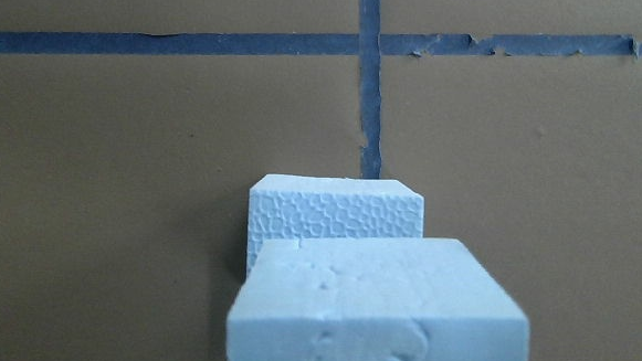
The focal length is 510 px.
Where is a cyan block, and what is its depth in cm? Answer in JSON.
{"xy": [290, 205], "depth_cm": 17.3}
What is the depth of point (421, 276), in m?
0.125
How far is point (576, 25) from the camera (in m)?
0.239
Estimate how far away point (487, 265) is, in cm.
23.4
